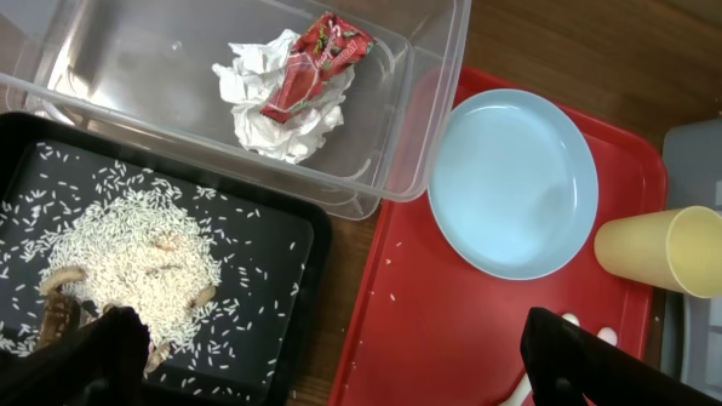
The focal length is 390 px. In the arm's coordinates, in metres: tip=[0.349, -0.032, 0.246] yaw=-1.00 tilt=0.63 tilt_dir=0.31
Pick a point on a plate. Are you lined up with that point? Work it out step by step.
Plate: pixel (513, 187)
Spot straight below the gripper: (278, 270)
Offset right in the image ~ 0.231 m
Offset up in the image ~ 0.082 m
Image right, in the arm's axes = (cos(yaw), sin(yaw)) = (cos(-1.00), sin(-1.00)) = (0.540, -0.841)
Image up, in the arm's axes = (-sin(yaw), cos(yaw)) = (0.841, 0.540)
Move = offset right * image right + offset up * image up = 0.231 * (0.540, -0.841) + 0.082 * (0.841, 0.540) = (0.194, -0.150) m
New position = tip + move = (0.349, -0.032) + (0.194, -0.150) = (0.543, -0.182) m
Length of the move = sqrt(0.194**2 + (-0.150)**2) = 0.245 m
Lined up (within 0.02 m)? 0.245 >= 0.02, so no
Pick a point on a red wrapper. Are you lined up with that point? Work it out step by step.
Red wrapper: pixel (336, 44)
Spot straight below the gripper: (278, 270)
Offset right in the image ~ 0.044 m
Offset up in the image ~ 0.201 m
Image right, in the arm's axes = (cos(yaw), sin(yaw)) = (cos(-1.00), sin(-1.00)) = (0.540, -0.841)
Image up, in the arm's axes = (-sin(yaw), cos(yaw)) = (0.841, 0.540)
Move = offset right * image right + offset up * image up = 0.044 * (0.540, -0.841) + 0.201 * (0.841, 0.540) = (0.193, 0.072) m
New position = tip + move = (0.349, -0.032) + (0.193, 0.072) = (0.542, 0.040) m
Length of the move = sqrt(0.193**2 + 0.072**2) = 0.206 m
Lined up (within 0.02 m)? 0.206 >= 0.02, so no
